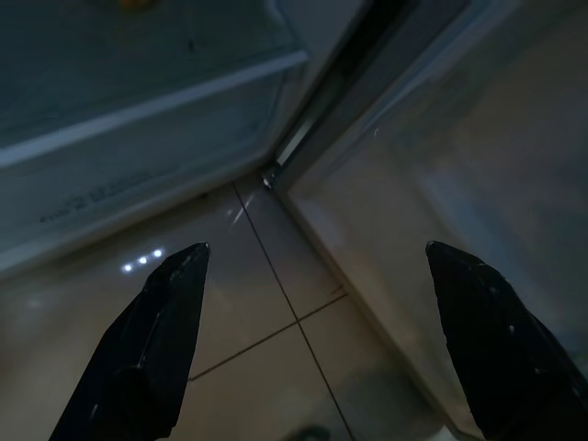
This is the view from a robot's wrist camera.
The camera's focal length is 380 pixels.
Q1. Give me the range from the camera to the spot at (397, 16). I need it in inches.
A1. 10.8in

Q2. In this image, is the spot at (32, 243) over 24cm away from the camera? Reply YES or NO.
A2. YES

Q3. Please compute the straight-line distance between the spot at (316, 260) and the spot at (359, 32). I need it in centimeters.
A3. 40.4cm

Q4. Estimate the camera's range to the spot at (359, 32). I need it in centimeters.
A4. 32.4cm

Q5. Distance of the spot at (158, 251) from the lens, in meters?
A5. 0.572m

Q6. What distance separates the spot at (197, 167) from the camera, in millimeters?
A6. 529mm

